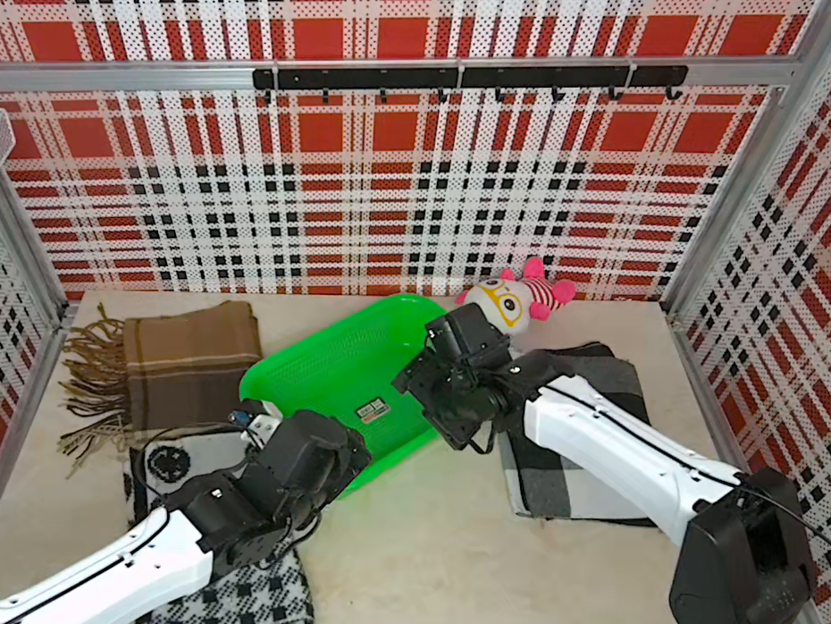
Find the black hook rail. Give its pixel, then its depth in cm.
(381, 79), 89.8 cm
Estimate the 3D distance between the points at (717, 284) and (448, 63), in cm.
63.8
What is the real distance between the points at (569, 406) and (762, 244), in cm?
67.1
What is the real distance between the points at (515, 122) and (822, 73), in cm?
41.0
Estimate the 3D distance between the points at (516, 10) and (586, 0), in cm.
9.0
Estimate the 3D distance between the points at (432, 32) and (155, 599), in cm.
78.8
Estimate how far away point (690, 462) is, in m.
0.517
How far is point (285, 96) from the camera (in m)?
0.964
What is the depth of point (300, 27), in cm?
88.4
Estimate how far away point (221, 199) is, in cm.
111.7
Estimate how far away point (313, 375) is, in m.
1.051
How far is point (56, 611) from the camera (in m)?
0.458
